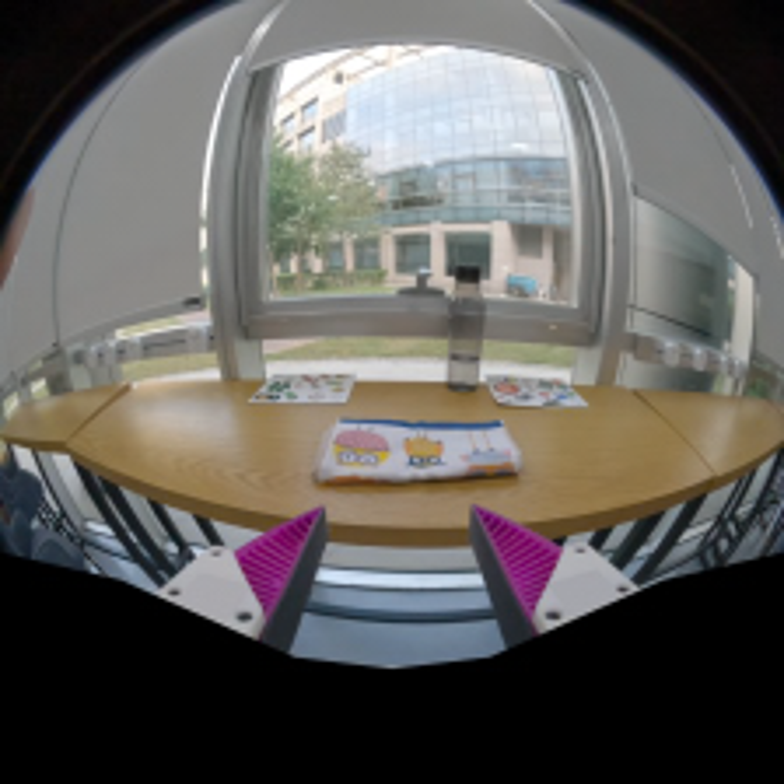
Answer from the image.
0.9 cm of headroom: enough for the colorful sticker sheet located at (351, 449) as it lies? no
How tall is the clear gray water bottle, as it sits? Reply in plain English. Its top is 23.5 cm up.
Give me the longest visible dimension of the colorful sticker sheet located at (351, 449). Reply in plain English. Roughly 26.7 cm.
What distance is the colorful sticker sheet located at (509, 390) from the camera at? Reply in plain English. Estimated at 61.3 cm.
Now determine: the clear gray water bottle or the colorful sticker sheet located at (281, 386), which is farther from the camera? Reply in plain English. I'd go with the colorful sticker sheet.
